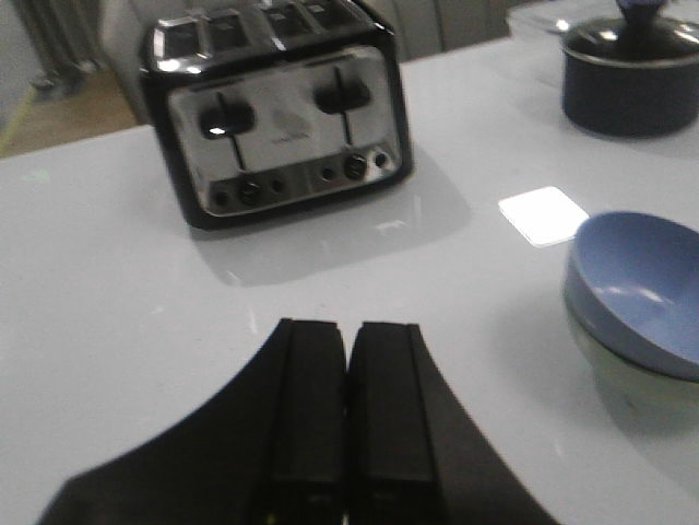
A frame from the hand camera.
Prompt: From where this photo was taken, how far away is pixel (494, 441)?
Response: 35.3cm.

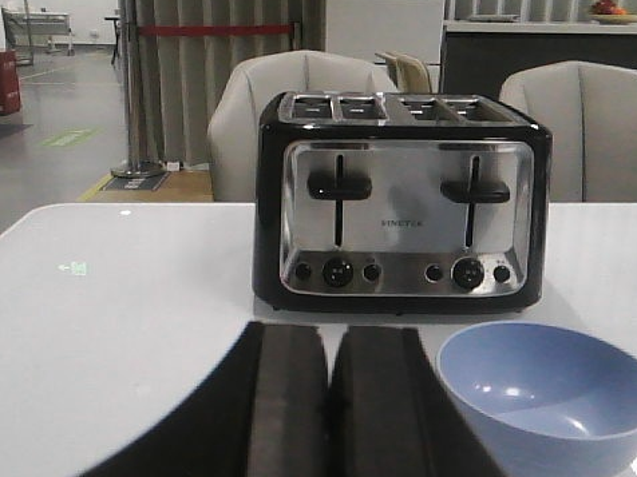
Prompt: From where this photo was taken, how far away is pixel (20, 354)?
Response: 53.6cm.

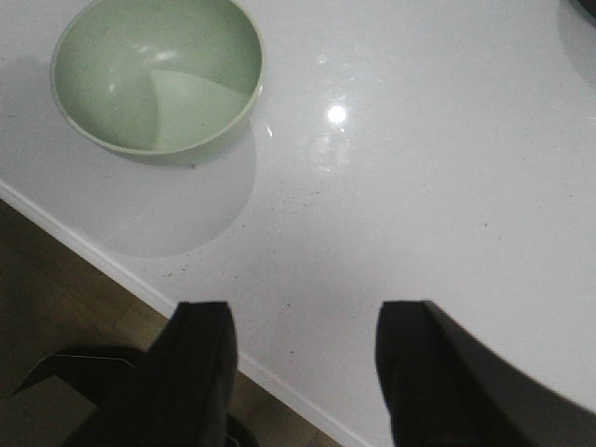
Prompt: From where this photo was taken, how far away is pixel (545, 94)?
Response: 36.1cm.

